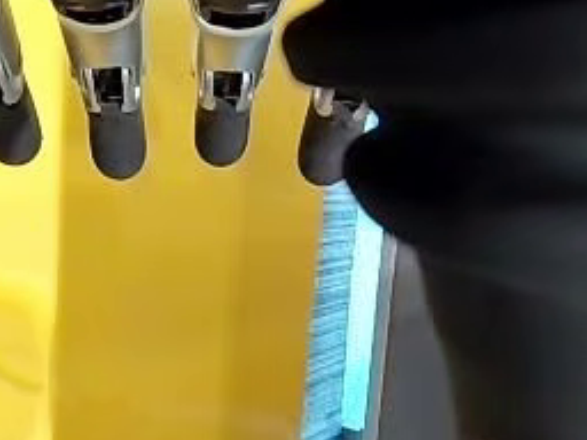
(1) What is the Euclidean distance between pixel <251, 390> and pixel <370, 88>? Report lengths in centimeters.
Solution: about 61.2cm
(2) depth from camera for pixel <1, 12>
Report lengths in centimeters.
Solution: about 12.8cm
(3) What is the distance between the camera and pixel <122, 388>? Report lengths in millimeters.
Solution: about 496mm
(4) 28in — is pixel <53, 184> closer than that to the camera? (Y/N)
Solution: Y
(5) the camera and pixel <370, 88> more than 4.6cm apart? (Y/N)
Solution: Y
